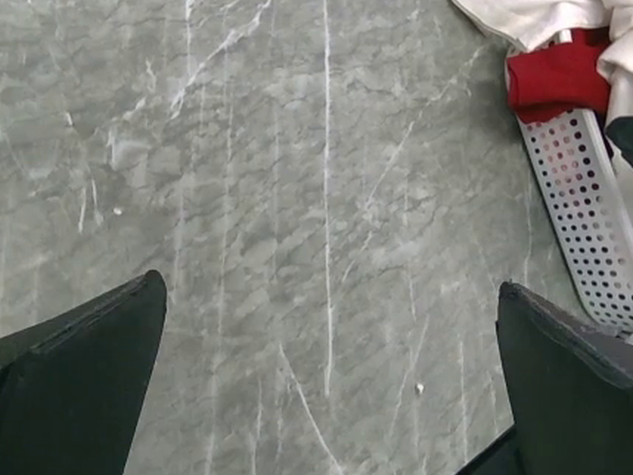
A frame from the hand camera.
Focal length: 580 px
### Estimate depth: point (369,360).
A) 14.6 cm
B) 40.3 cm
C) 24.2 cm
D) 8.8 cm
B

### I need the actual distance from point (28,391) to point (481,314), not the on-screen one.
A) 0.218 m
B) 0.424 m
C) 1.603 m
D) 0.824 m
B

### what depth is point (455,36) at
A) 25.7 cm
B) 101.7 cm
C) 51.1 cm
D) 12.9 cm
C

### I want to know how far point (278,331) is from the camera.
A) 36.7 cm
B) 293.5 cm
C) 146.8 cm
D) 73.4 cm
A

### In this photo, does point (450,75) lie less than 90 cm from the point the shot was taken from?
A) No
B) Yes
B

